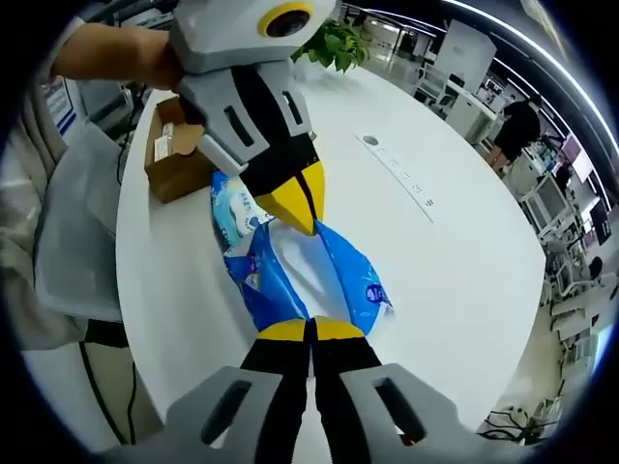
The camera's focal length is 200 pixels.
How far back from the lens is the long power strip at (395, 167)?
Judging by eye, the long power strip at (395, 167) is 16.6in from the camera.
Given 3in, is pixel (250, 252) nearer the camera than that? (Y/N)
N
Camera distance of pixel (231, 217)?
From the lens, pixel (231, 217) is about 10.2in away.
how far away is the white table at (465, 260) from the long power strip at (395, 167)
A straight line from the long power strip at (395, 167) to the white table at (465, 260) would be 10.1in long.
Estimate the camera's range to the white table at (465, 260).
Judging by eye, the white table at (465, 260) is 12.6in from the camera.
